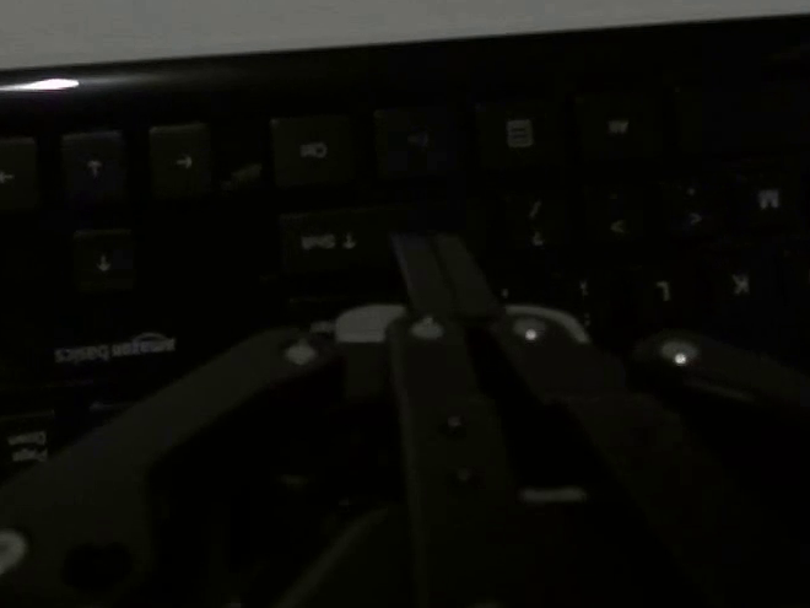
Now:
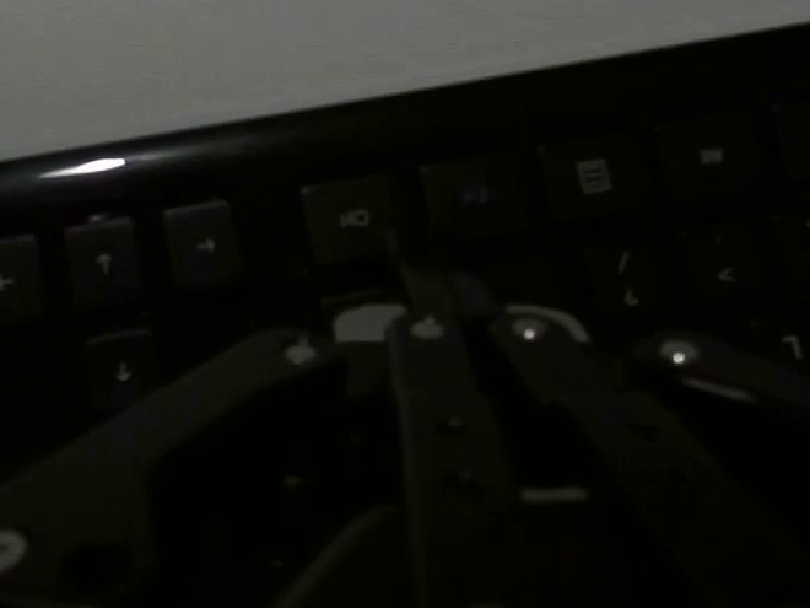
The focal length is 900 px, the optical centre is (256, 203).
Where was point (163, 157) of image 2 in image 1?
[146, 81]
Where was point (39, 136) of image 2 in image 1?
[29, 51]
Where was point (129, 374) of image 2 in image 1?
[109, 265]
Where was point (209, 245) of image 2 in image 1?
[187, 161]
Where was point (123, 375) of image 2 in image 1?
[103, 266]
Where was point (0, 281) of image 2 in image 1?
[1, 176]
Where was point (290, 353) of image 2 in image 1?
on the gripper
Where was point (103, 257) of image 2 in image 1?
[93, 162]
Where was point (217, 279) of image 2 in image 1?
[191, 191]
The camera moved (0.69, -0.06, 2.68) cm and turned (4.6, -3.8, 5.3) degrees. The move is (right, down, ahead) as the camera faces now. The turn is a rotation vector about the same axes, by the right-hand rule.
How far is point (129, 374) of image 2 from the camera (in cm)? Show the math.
In image 1: (109, 265)
Lens distortion: small
Without the rotation = (109, 265) rotated by (-4.6, 3.8, -5.3) degrees = (178, 348)
Disparity in x = 178 - 129 = 49 px
Pixels from centre = 178 - 256 = -78 px
Depth = (focal length × move right - pixels from centre × move ahead) / disparity = (900 × 0.69 - (-78) × 2.68) / 49 = (621 - (-209.04)) / 49 = 830.04 / 49 = 16.9 cm
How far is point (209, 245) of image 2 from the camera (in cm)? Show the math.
In image 1: (187, 161)
Lens distortion: small
Without the rotation = (187, 161) rotated by (-4.6, 3.8, -5.3) degrees = (247, 237)
Disparity in x = 247 - 209 = 38 px
Pixels from centre = 247 - 256 = -9 px
Depth = (focal length × move right - pixels from centre × move ahead) / disparity = (900 × 0.69 - (-9) × 2.68) / 38 = (621 - (-24.12)) / 38 = 645.12 / 38 = 17.0 cm
